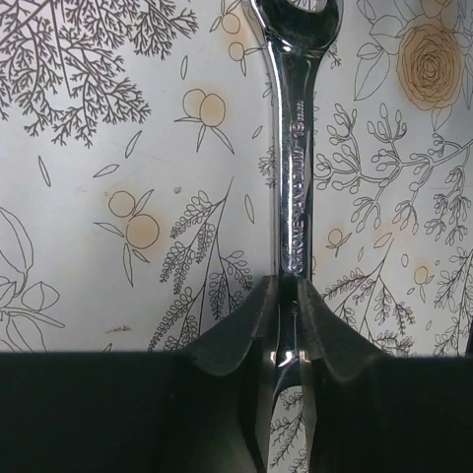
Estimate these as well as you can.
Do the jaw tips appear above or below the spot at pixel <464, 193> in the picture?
below
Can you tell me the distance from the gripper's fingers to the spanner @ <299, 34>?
9.2 centimetres
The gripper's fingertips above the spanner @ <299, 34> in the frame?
no
